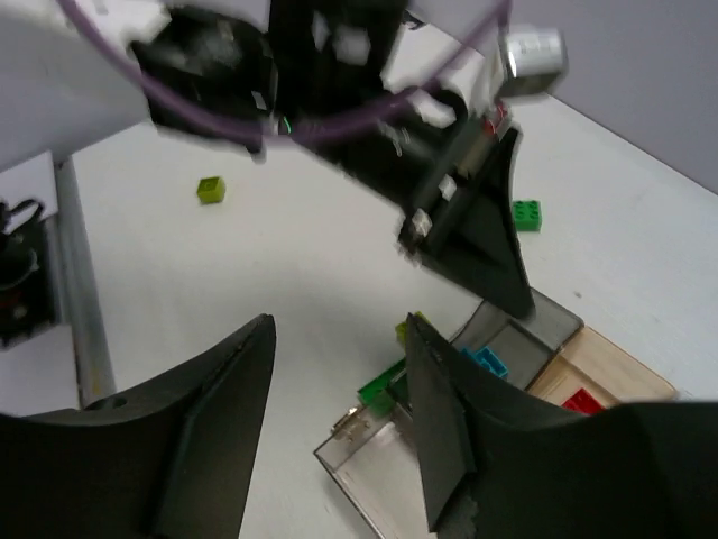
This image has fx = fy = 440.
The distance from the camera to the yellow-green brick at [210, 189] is 62.8 cm.
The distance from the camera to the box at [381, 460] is 39.7 cm.
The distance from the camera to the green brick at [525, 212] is 51.6 cm.
